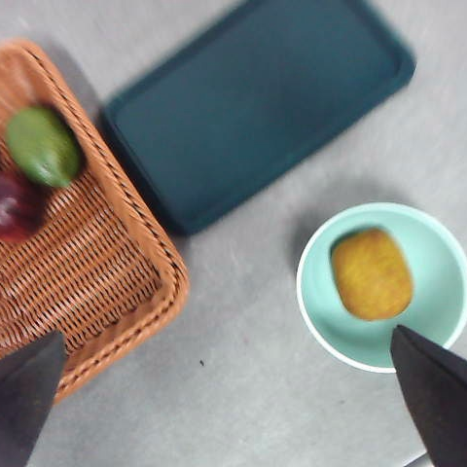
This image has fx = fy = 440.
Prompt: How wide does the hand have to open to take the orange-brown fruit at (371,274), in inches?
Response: 2.1 inches

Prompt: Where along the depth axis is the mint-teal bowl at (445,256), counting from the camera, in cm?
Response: 33.8 centimeters

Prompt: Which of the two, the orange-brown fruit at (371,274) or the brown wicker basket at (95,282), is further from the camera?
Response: the brown wicker basket

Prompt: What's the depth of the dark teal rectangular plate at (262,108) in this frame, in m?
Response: 0.410 meters

